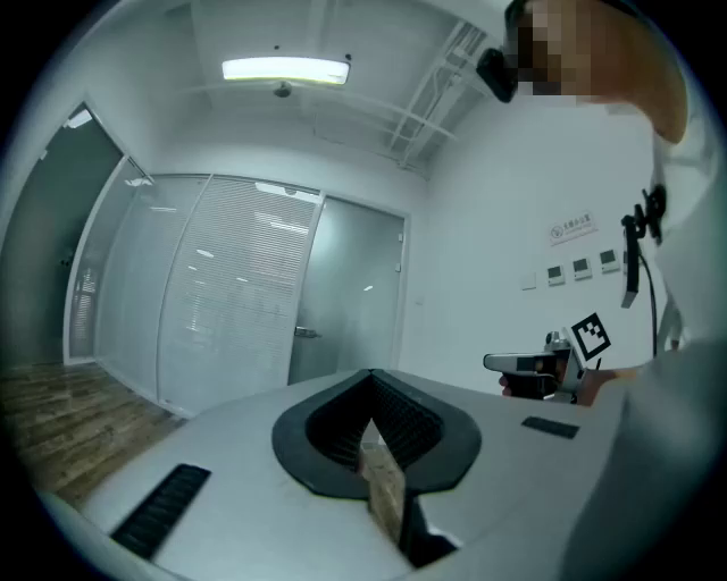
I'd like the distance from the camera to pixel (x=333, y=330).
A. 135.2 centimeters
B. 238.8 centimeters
A

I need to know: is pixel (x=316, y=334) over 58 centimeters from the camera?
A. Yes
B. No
A

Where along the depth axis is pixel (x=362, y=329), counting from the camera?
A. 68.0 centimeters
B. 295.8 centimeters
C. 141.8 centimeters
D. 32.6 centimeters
C

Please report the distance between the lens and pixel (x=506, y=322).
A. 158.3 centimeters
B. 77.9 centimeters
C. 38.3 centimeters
B

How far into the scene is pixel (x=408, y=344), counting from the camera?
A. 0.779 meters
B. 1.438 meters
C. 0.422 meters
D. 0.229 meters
B

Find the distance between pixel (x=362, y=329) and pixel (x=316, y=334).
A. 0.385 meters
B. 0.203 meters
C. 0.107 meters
A

